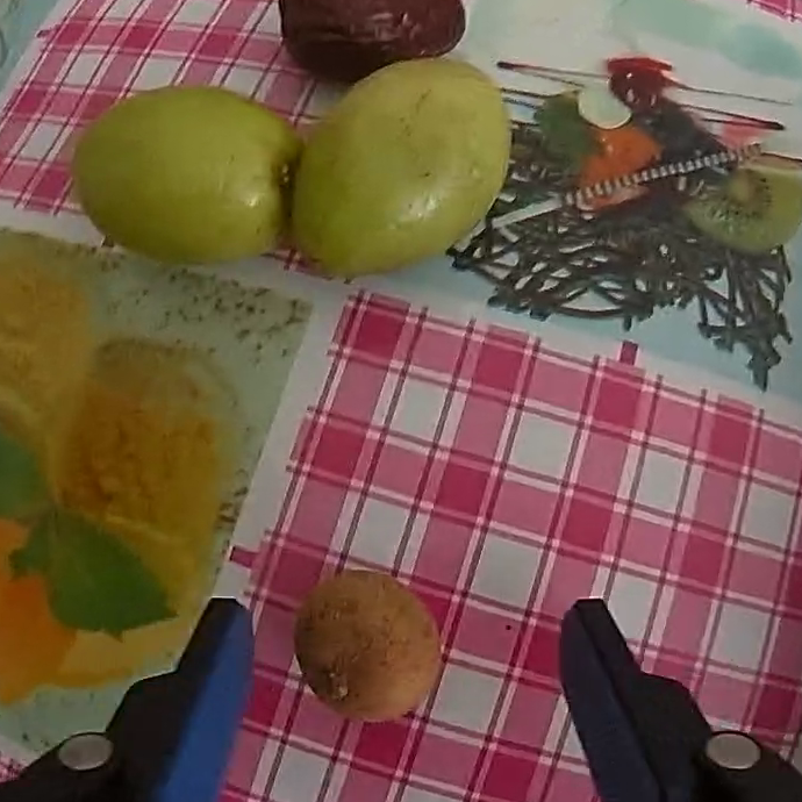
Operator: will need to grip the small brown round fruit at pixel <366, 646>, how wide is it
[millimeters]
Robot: Just about 27 millimeters.
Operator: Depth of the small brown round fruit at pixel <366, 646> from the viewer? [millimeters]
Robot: It's roughly 115 millimeters from the lens.
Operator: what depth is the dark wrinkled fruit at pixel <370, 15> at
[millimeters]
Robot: The camera is 145 millimeters from the dark wrinkled fruit at pixel <370, 15>.
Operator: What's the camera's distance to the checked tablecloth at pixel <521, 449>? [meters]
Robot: It's about 0.145 meters away.
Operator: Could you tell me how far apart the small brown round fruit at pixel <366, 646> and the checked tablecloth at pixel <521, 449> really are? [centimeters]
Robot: Looks like 5.3 centimeters.
